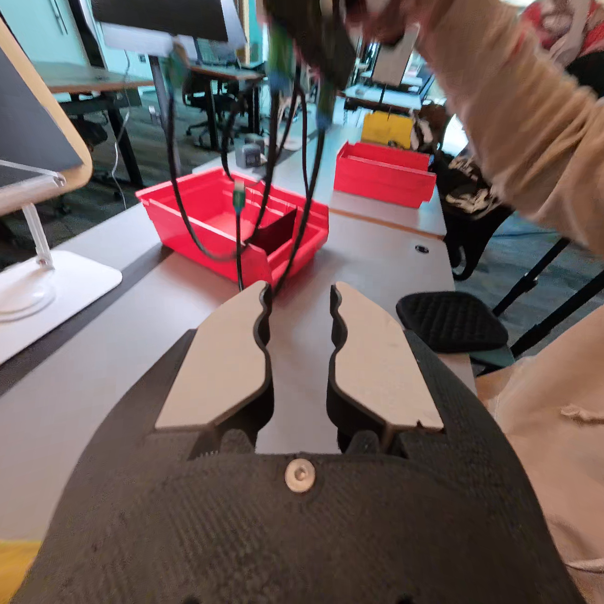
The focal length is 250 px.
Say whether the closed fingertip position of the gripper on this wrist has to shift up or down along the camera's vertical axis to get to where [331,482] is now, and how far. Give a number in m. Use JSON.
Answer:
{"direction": "down", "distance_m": 0.044}

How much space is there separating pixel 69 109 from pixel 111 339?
69.39 inches

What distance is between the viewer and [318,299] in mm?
460

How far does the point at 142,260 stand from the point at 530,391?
0.62 metres

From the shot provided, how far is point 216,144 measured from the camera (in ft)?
10.16

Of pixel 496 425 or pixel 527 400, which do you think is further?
pixel 527 400

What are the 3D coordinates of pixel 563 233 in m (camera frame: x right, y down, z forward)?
(0.340, -0.089, 0.330)

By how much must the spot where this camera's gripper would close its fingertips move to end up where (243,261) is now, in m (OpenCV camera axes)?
(-0.095, -0.056, 0.264)

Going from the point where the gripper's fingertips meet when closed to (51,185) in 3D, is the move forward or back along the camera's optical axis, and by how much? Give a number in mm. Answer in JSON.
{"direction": "forward", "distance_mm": 178}

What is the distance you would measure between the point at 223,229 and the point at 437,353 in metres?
0.50

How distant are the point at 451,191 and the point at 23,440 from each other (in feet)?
4.13

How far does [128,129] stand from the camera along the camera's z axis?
3.28m

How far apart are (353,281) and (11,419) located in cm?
50.7

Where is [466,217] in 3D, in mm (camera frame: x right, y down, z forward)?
(598, -307, 920)

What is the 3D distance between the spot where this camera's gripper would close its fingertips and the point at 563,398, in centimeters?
31.7

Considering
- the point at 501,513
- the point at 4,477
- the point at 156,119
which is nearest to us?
the point at 501,513

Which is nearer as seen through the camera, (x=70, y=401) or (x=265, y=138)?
(x=70, y=401)

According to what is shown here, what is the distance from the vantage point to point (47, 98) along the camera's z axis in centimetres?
32.9

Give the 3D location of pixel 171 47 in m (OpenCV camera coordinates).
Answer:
(-0.108, -0.211, 0.209)

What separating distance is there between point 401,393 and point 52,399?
1.295 feet

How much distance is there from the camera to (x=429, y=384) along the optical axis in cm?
7.3

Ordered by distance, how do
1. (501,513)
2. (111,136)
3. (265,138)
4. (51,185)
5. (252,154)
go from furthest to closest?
(111,136), (265,138), (252,154), (51,185), (501,513)

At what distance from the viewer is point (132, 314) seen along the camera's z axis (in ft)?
1.28

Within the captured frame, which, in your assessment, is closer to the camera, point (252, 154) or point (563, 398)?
point (563, 398)

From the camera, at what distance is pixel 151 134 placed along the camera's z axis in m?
3.27

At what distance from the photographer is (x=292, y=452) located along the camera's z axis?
28.2 centimetres

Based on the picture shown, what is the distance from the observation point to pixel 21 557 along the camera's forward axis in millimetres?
167
